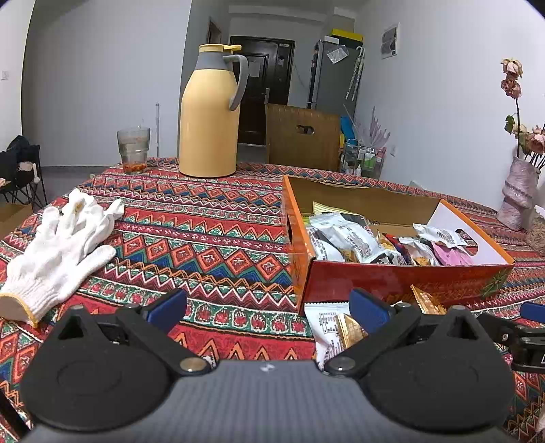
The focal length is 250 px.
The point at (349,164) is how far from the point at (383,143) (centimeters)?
About 36.9 centimeters.
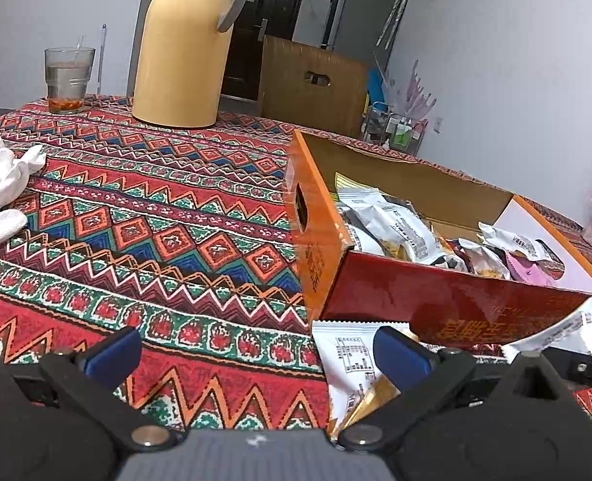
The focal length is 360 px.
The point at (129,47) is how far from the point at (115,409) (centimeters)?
About 277.7 centimeters.
